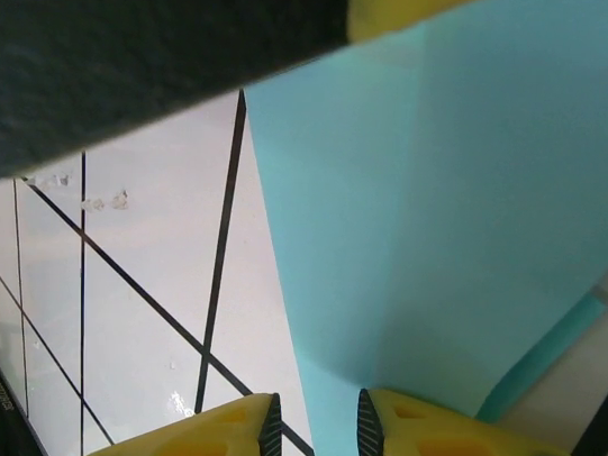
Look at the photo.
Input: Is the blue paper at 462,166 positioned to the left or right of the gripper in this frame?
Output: Right.
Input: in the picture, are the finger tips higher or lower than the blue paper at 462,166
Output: Lower.
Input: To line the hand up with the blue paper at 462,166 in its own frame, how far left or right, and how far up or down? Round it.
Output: Right: 3 cm, up: 5 cm.
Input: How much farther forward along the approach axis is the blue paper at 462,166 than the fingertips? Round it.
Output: 1 cm.
